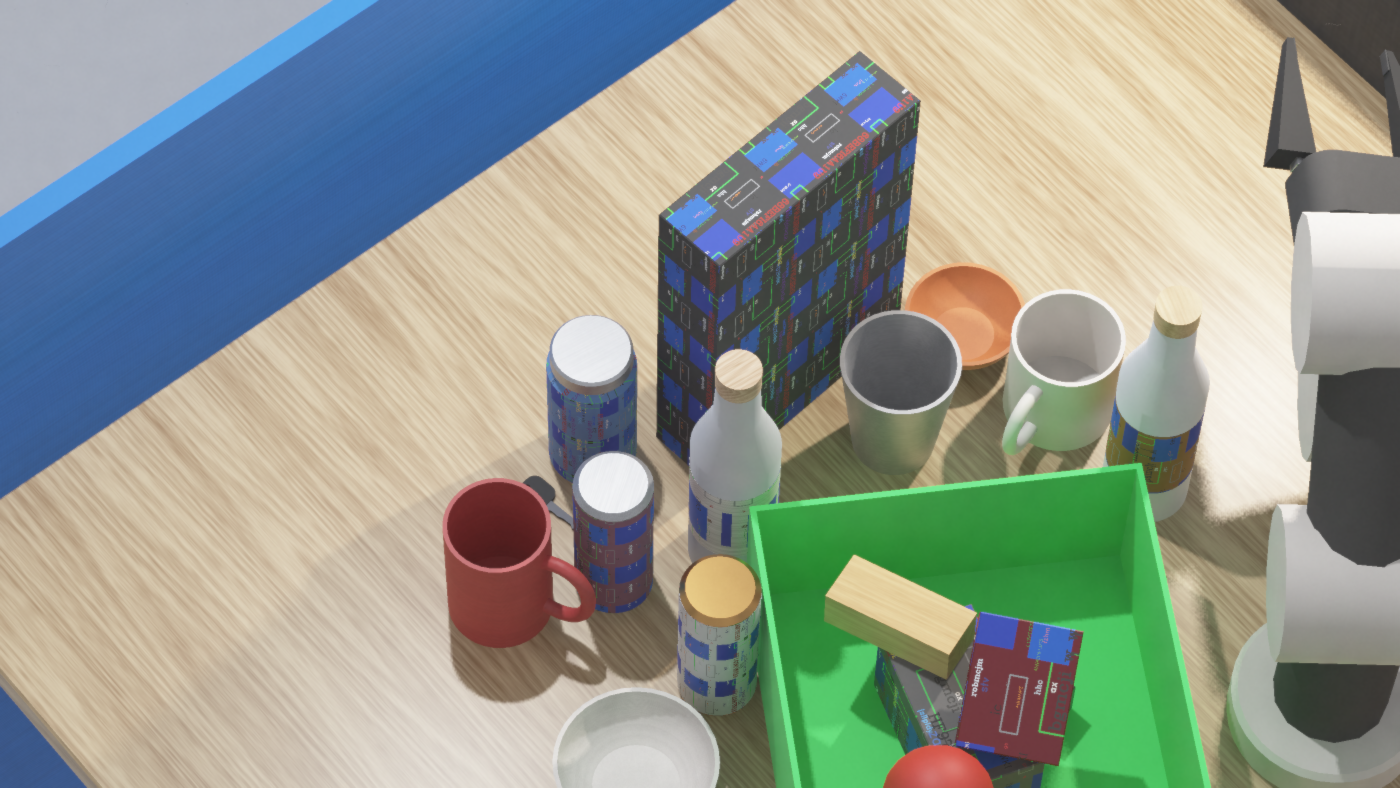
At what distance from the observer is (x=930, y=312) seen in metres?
3.16

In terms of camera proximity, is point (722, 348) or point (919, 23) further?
point (919, 23)

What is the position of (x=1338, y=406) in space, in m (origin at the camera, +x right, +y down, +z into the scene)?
(0.392, 0.008, 2.780)

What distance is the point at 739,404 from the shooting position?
9.464 feet

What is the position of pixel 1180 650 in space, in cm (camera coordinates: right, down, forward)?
(30.8, 16.4, 290.1)

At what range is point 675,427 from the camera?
3079 mm

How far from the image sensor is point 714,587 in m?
2.90

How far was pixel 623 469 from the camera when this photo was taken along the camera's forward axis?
294.9 centimetres

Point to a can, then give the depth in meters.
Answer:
(718,634), 2.904 meters

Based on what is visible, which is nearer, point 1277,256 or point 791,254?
point 791,254

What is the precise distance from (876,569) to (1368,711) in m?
0.33

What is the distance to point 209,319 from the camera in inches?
127.61

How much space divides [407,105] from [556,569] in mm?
428

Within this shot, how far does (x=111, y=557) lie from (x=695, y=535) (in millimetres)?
397

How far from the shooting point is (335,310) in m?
3.17

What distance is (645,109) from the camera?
3258mm

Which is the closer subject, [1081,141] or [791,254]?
[791,254]

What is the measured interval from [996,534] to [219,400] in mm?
547
